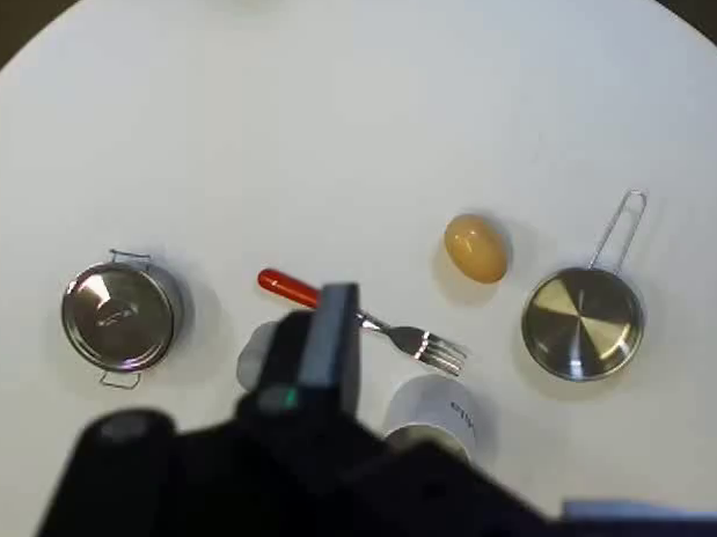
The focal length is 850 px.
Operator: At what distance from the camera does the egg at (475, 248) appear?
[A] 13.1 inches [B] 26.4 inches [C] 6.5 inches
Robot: B
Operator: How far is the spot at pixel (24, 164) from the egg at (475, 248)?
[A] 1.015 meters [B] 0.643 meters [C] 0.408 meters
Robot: C
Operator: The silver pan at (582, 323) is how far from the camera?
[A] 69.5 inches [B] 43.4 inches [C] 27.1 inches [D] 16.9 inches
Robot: C
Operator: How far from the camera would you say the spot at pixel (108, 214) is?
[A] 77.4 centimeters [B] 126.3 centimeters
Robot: A
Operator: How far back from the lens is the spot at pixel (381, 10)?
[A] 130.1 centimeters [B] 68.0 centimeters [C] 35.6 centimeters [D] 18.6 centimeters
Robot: B
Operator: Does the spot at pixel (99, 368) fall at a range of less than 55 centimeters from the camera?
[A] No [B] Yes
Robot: A
